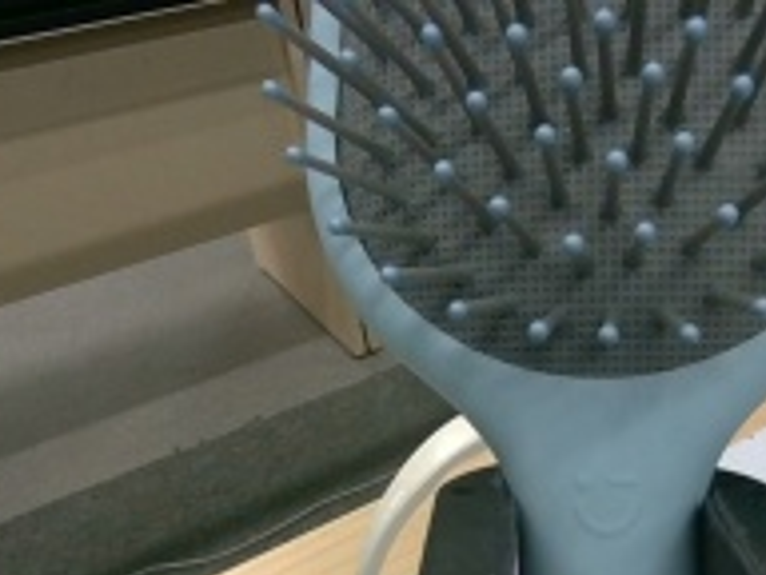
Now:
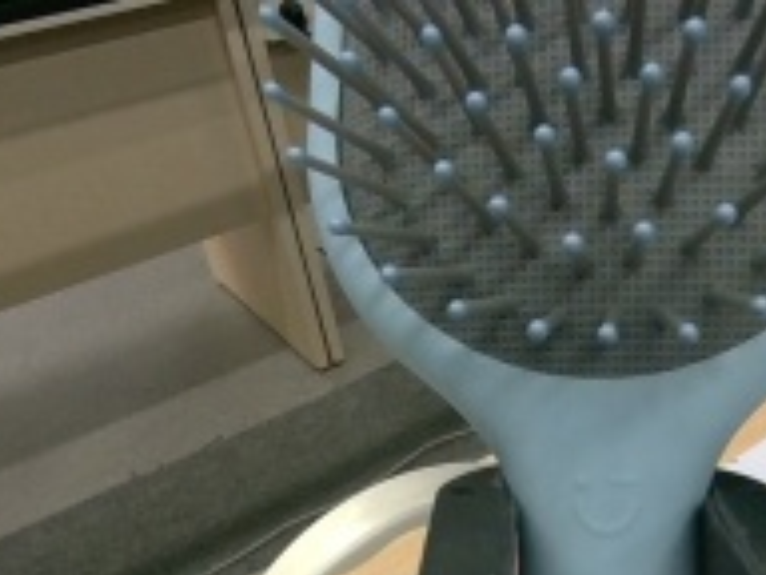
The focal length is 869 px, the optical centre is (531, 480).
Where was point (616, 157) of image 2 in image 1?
moved
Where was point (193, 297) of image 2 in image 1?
[236, 282]
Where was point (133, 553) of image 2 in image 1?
[175, 522]
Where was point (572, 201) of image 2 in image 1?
moved
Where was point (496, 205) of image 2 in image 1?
moved
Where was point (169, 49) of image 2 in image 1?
[232, 45]
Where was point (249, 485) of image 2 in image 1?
[286, 463]
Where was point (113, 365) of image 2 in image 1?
[159, 344]
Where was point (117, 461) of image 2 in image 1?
[161, 435]
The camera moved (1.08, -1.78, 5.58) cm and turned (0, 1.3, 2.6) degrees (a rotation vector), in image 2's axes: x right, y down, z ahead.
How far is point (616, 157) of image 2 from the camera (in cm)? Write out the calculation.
Same point in image 1: it moved, so can't triangulate
Estimated depth: about 8.6 cm
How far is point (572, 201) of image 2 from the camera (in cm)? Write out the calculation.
Same point in image 1: it moved, so can't triangulate
Estimated depth: about 9.0 cm
